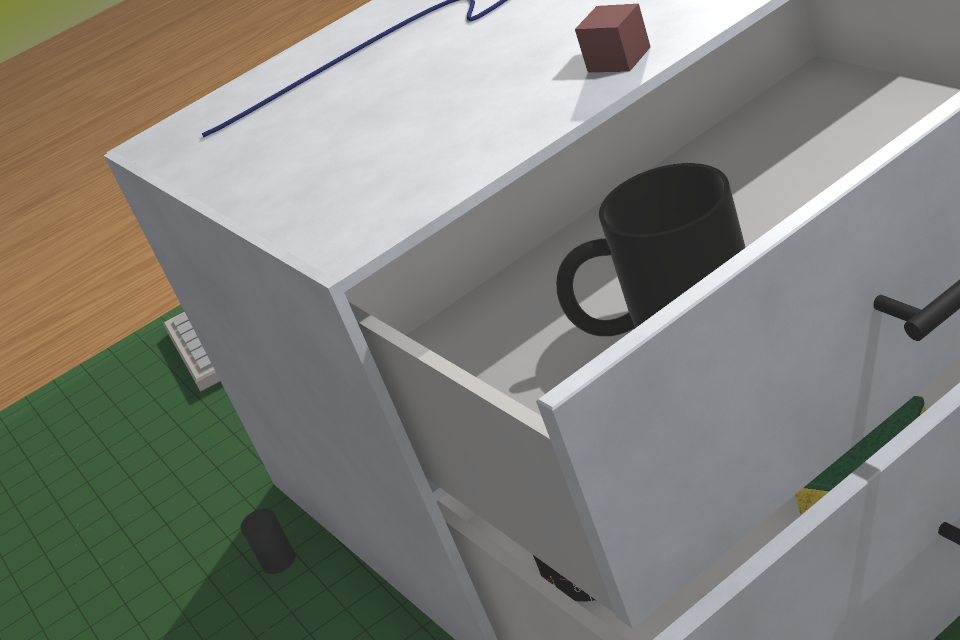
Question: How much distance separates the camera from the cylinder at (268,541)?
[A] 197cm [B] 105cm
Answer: B

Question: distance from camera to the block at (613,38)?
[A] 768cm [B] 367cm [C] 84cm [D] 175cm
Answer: C

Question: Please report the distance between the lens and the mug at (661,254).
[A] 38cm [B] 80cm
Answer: B

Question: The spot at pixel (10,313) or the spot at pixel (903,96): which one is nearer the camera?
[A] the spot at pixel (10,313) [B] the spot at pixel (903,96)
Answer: B

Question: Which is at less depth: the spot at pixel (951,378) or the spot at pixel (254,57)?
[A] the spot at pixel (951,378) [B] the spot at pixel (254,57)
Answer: A

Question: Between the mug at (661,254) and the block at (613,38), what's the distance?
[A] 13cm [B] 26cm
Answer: A

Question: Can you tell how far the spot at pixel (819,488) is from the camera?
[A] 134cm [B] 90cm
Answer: B

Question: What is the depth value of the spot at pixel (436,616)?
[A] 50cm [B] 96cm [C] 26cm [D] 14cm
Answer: B

